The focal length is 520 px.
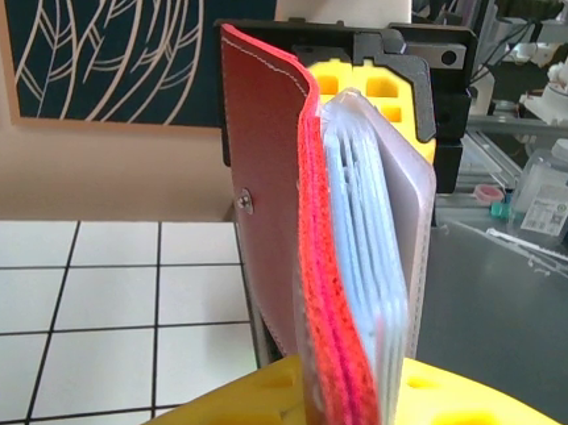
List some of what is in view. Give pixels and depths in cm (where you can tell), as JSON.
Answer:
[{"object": "red cover", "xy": [273, 205]}, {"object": "bluish pockets", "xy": [369, 232], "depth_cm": 6.9}]

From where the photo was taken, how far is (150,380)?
0.509 m

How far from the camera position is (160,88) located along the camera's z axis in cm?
69.0

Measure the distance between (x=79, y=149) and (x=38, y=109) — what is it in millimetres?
69

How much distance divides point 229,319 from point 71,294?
173 millimetres

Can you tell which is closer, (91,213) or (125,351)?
(125,351)

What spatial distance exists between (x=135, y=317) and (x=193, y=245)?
0.140 metres

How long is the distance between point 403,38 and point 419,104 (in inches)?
1.93

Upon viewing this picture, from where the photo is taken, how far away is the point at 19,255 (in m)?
0.632

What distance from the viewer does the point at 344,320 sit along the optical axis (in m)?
0.061

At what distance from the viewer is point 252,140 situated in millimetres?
144

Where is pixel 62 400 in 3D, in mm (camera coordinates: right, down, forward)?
(-194, 166, 483)

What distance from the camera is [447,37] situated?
19.8cm

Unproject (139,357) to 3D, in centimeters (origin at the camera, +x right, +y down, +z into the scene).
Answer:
(-14.1, 14.2, 53.1)

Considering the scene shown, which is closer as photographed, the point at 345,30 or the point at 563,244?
the point at 345,30

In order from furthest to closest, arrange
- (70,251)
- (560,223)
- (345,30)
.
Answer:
(560,223) → (70,251) → (345,30)

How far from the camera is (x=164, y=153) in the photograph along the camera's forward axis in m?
0.741

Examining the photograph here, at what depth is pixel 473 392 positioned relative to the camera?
7.5cm
